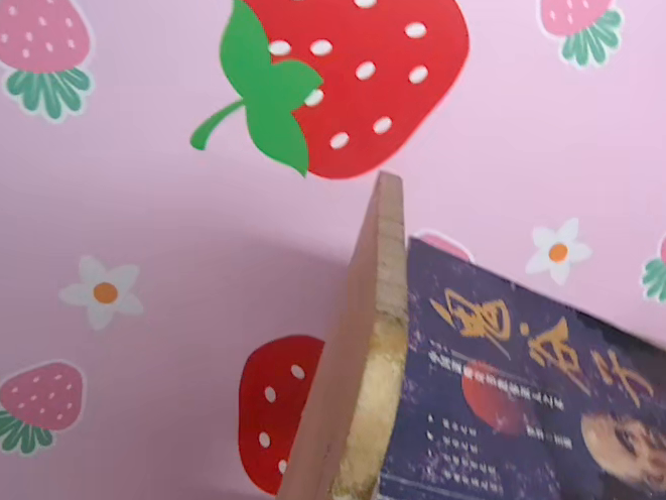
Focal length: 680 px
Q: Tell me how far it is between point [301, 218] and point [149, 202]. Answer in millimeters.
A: 118
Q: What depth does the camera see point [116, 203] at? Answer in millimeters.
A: 563
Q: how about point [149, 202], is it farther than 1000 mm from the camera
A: No
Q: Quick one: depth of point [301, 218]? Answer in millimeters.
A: 577
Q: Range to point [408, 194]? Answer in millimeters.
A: 574
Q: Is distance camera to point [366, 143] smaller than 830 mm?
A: Yes
